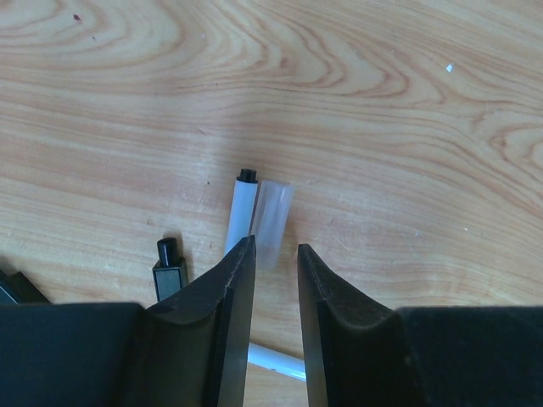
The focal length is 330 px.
Question: Check whether the distance from the camera to pixel (80, 197) exceeds 300 mm. Write 1 for yes and 0 for no.
Answer: 0

Question: Give me the direct distance from pixel (485, 246) to pixel (263, 325).
Answer: 121 mm

Question: How far away does pixel (224, 245) sit from the point where this was shot?
Answer: 160 mm

Question: Is pixel (214, 234) less than 320 mm out from the lens? Write 1 for yes and 0 for no.
Answer: 1

Question: Depth of pixel (485, 246) from the viewer?
Answer: 168 mm

Question: Where along the depth axis is pixel (342, 165), counting from the camera?
Answer: 155 mm

Question: Work out how far pixel (263, 325) is from the camera's viewpoint.
Answer: 171 mm

